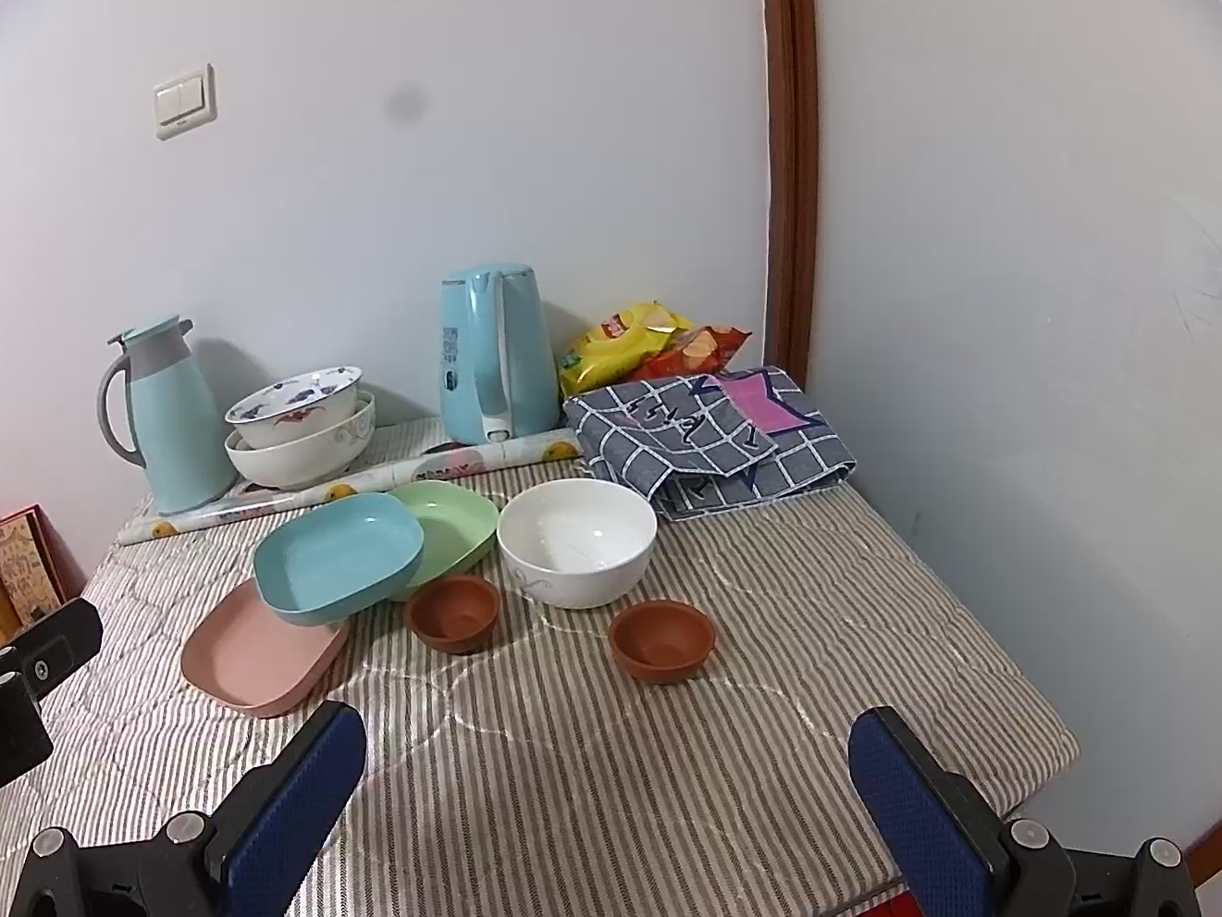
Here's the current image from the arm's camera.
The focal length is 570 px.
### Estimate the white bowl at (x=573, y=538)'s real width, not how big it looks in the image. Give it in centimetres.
11.7 cm

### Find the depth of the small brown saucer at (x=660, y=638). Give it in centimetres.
39.9 cm

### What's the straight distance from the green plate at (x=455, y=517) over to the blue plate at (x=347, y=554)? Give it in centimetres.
11.7 cm

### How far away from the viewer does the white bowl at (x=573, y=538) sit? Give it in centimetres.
47.9 cm

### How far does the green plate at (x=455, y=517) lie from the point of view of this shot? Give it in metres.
0.530 m

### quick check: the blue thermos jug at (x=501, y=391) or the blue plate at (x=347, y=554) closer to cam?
the blue plate

